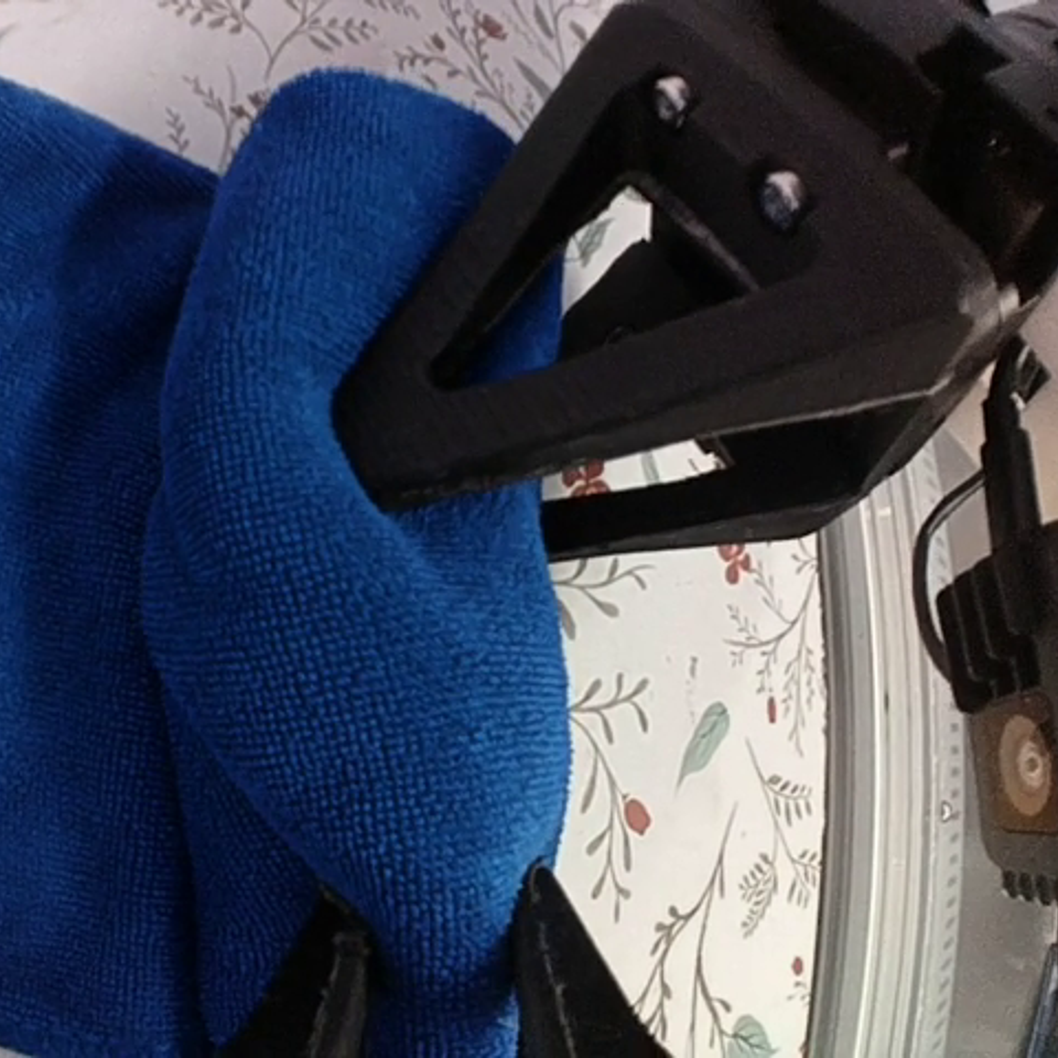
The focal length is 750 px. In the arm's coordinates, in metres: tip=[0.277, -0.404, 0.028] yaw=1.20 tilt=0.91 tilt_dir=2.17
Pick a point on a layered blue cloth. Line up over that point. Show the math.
Layered blue cloth: at (106, 682)
Where the gripper would land: (350, 867)
Gap right in the picture ≈ -0.040 m
Gap up in the picture ≈ 0.029 m
Picture right, in the arm's axes = (cos(yaw), sin(yaw)) = (cos(1.20), sin(1.20)) = (0.362, 0.932)
Picture up, in the arm's axes = (-sin(yaw), cos(yaw)) = (-0.932, 0.362)
Move = gap right × picture right + gap up × picture up = -0.040 × (0.362, 0.932) + 0.029 × (-0.932, 0.362) = (-0.042, -0.027) m
Goal = tip + move = (0.277, -0.404) + (-0.042, -0.027) = (0.235, -0.431) m
Length of the move = √((-0.042)² + (-0.027)²) = 0.050 m
Lined up already (within 0.02 m)? 0.050 ≥ 0.02, so no
